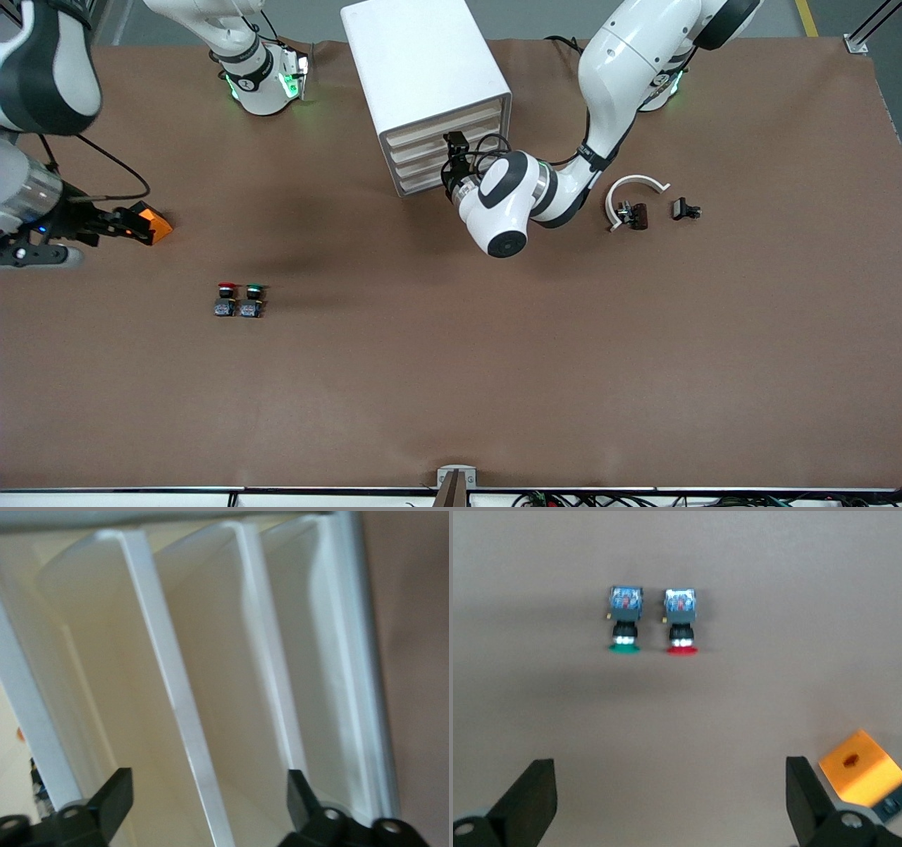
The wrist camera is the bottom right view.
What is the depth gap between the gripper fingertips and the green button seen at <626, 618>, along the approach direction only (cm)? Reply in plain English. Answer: The forward distance from the fingertips along the gripper's axis to the green button seen at <626, 618> is 29.2 centimeters.
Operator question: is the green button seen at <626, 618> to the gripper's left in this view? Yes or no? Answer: Yes
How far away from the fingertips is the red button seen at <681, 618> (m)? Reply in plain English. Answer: The distance from the fingertips to the red button seen at <681, 618> is 0.292 meters.
